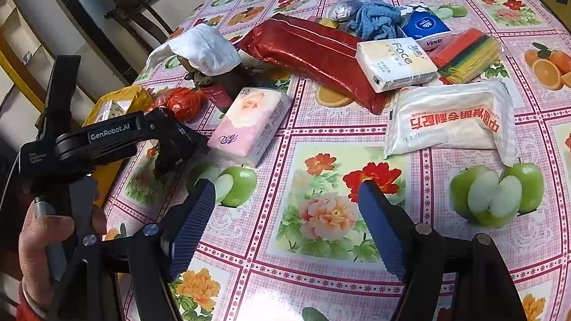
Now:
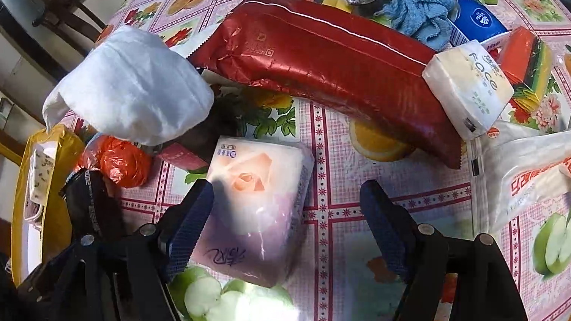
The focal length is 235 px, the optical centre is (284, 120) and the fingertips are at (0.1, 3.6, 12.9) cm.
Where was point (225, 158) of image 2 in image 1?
[243, 95]
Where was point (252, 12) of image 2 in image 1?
[269, 24]
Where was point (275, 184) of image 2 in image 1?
[263, 105]
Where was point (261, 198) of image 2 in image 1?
[254, 111]
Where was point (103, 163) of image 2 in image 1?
[170, 102]
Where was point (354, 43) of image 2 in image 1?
[321, 41]
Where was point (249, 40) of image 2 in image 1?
[264, 37]
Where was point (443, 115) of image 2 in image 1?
[366, 79]
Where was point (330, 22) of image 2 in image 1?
[310, 30]
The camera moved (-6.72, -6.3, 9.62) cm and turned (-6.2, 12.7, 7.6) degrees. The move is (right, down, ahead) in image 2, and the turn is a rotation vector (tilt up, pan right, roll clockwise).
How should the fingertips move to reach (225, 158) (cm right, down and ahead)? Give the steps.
Match in image 1: (243, 95)
Lens distortion: small
With the camera's turn undone = (243, 95) rotated by (6.2, -12.7, -7.6) degrees = (180, 76)
Parallax in y = 76 - 158 = -82 px
Pixels from centre = 76 - 120 = -44 px
Depth = (focal length * move down - pixels from centre * move ahead) / parallax = (235 * (-6.3) - (-44) * 9.62) / (-82) = (-1480.5 - (-423.28)) / (-82) = -1057.22 / (-82) = 12.9 cm
Right of the camera ~ -3.4 cm
Down from the camera ~ 2.2 cm
Offset = (right, down, depth) - fingertips = (-3.4, 2.2, 12.9) - (0.1, 3.6, 12.9) = (-3.5, -1.4, 0.0) cm
Between the fingers? maybe
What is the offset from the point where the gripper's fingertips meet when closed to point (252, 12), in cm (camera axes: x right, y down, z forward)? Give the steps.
Match in image 1: (269, 24)
Lens distortion: small
With the camera's turn undone = (269, 24) rotated by (6.2, -12.7, -7.6) degrees = (197, -6)
Parallax in x = 197 - 252 = -55 px
Pixels from centre = 197 - 284 = -87 px
Depth = (focal length * move right - pixels from centre * move ahead) / parallax = (235 * (-6.72) - (-87) * 9.62) / (-55) = (-1579.2 - (-836.94)) / (-55) = -742.26 / (-55) = 13.5 cm
Right of the camera ~ -2.0 cm
Down from the camera ~ -6.7 cm
Offset = (right, down, depth) - fingertips = (-2.0, -6.7, 13.5) - (0.1, 3.6, 12.9) = (-2.1, -10.3, 0.6) cm
Between the fingers? no
